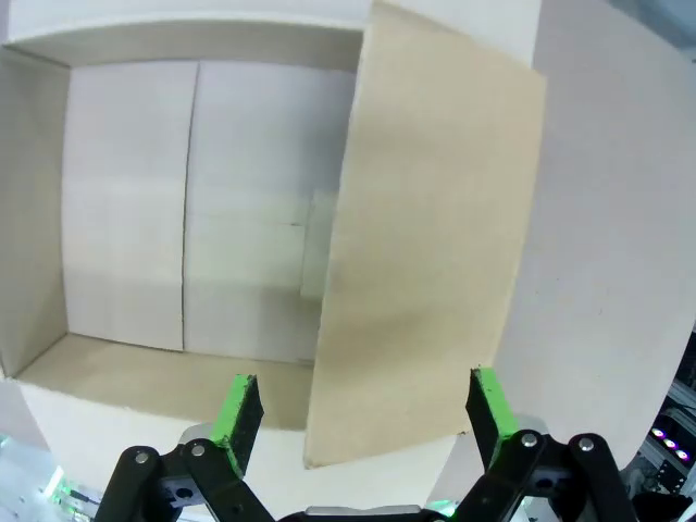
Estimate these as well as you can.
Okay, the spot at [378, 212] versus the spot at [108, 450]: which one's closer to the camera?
That's the spot at [378, 212].

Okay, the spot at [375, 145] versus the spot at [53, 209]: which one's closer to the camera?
That's the spot at [375, 145].

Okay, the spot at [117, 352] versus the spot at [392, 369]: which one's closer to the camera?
That's the spot at [392, 369].

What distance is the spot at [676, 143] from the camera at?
Maybe 0.322 m.

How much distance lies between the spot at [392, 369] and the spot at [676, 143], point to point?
It comes to 0.421 m.

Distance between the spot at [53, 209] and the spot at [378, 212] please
~0.284 m

